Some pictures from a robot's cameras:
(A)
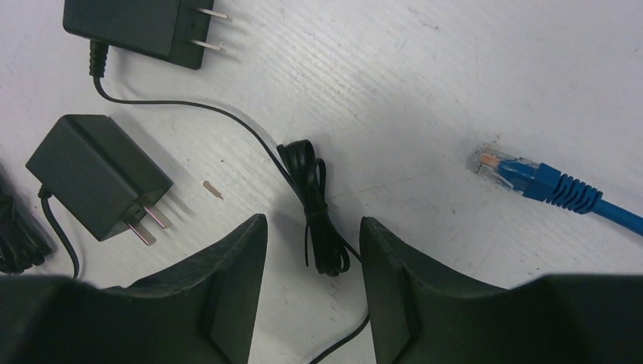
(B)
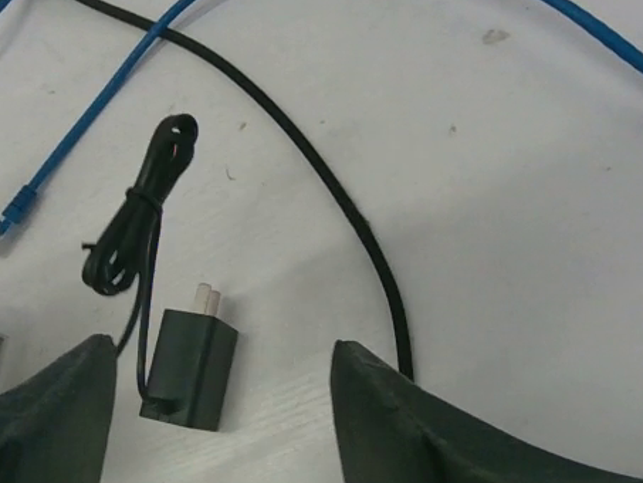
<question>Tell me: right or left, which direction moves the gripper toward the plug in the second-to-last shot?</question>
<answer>left</answer>
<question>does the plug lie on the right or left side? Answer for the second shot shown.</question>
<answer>left</answer>
